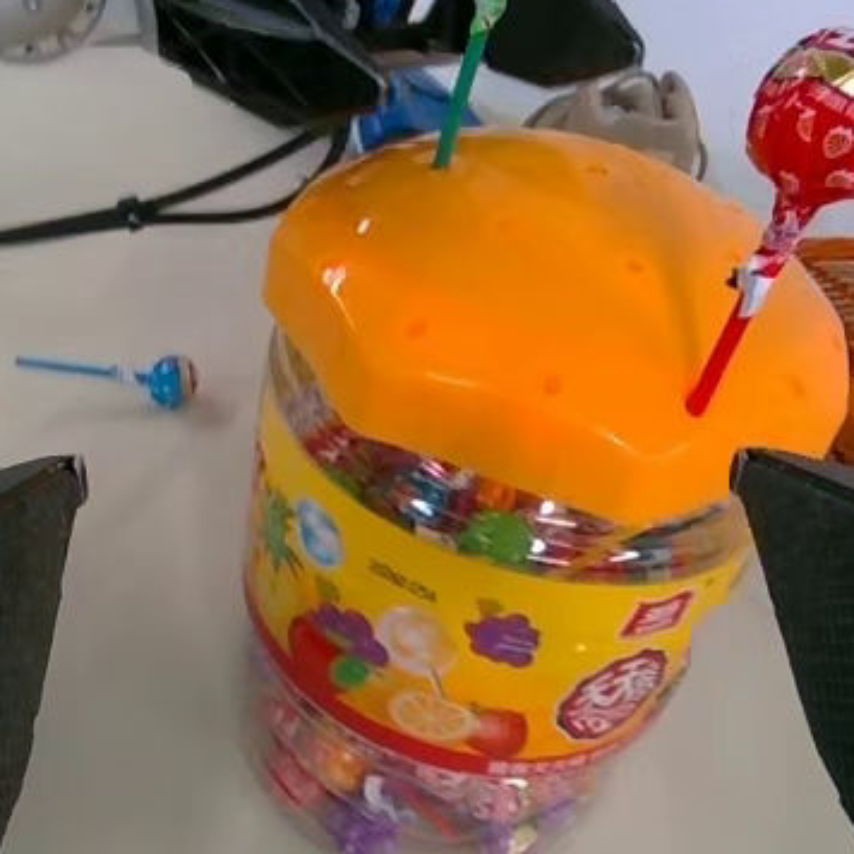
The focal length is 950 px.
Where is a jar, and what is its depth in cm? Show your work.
Pixel: (476, 603)
Opposite edges: (267, 363), (692, 629)
Apparent size = sqrt((692 - 267)^2 + (629 - 363)^2) = 501 px
Actual size ≈ 12.3 cm
Distance = focal length * actual size / apparent size = 950 * 12.3 / 501 = 23.3 cm
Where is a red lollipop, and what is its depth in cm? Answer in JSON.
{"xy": [845, 111], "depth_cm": 14.4}
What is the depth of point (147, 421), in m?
0.440
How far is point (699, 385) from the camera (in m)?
0.180
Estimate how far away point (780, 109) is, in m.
0.151
